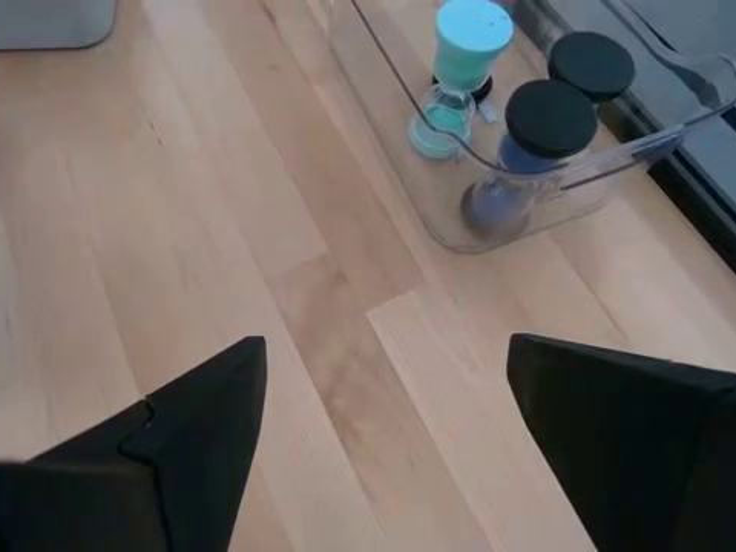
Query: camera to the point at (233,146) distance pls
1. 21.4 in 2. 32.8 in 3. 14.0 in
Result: 3.
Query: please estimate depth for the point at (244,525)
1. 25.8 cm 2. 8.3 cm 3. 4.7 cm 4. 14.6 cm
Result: 1.
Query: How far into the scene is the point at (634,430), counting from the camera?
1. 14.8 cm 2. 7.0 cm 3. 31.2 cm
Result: 2.
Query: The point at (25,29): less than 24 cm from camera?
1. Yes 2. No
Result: 2.
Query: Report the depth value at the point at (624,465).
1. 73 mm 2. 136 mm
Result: 1.
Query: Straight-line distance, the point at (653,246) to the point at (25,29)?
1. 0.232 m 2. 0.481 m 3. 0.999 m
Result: 2.
